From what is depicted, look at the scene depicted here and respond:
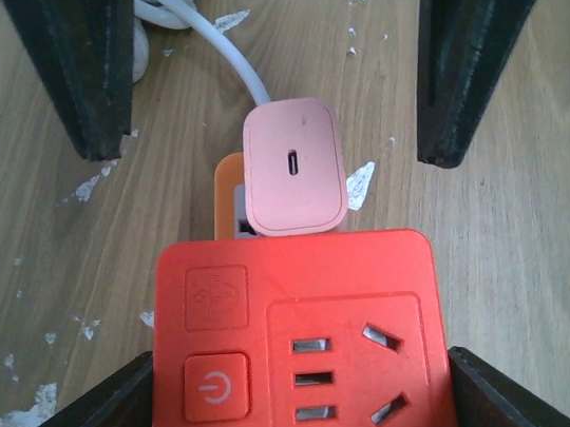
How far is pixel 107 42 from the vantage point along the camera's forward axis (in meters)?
0.095

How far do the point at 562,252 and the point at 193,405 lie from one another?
0.172 m

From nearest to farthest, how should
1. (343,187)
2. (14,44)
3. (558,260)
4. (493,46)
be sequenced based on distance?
(493,46) → (343,187) → (558,260) → (14,44)

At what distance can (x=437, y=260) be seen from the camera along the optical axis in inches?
6.98

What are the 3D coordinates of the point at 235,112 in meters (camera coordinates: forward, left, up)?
(0.208, 0.024, 0.050)

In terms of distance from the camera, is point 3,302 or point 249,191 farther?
point 3,302

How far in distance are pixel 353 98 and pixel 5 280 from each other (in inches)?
7.11

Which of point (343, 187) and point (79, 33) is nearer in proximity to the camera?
point (79, 33)

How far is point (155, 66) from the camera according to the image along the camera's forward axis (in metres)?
0.220

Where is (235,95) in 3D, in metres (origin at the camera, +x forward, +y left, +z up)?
(0.211, 0.024, 0.059)

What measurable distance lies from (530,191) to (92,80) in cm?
18.4

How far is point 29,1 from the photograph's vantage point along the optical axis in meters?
0.071

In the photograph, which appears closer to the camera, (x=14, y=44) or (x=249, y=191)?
(x=249, y=191)

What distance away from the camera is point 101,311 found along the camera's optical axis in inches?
6.98

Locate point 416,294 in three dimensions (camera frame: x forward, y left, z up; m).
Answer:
(0.083, -0.027, -0.017)

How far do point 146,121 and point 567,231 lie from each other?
0.671 feet

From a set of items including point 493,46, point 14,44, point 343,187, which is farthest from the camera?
point 14,44

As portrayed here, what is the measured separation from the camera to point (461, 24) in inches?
2.99

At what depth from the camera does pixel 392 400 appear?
0.253ft

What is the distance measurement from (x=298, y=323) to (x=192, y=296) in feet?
0.072

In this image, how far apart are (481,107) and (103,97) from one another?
0.077 meters

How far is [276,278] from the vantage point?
8.5cm

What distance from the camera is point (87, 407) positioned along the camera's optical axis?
0.070m
